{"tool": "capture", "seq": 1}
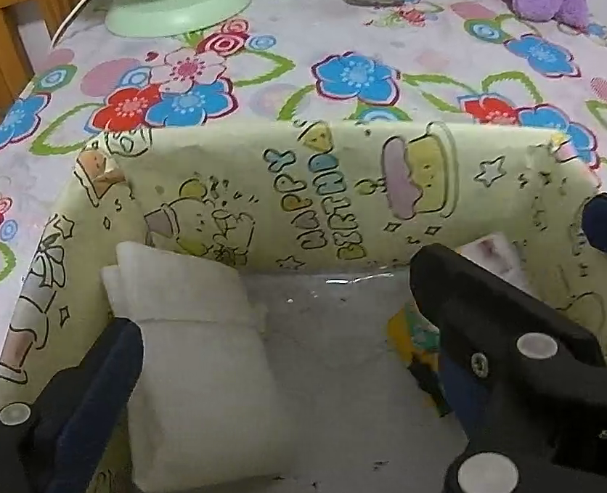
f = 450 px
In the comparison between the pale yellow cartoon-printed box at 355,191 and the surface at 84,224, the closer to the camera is the surface at 84,224.
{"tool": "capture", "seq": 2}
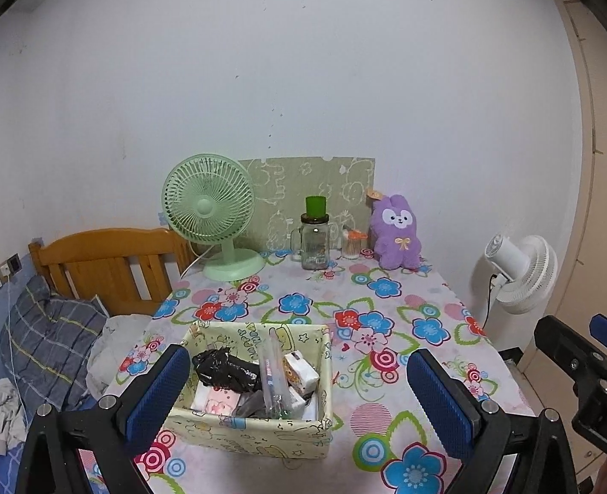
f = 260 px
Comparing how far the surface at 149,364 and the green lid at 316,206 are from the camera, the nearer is the surface at 149,364.
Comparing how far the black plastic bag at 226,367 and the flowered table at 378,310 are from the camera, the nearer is the black plastic bag.
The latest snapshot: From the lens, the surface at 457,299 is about 543 millimeters away.
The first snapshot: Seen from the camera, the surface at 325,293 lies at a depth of 217 millimeters.
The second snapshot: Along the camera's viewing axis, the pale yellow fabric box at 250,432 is 211 millimeters out.
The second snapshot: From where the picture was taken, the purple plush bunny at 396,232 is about 683 millimeters away.
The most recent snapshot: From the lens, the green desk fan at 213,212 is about 542 millimeters away.
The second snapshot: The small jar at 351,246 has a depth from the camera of 744 millimeters.
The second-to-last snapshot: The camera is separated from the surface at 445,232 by 196 millimeters.
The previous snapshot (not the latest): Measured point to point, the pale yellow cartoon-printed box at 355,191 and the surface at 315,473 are 119 millimeters apart.
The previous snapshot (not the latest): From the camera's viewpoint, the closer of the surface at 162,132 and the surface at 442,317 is the surface at 442,317.
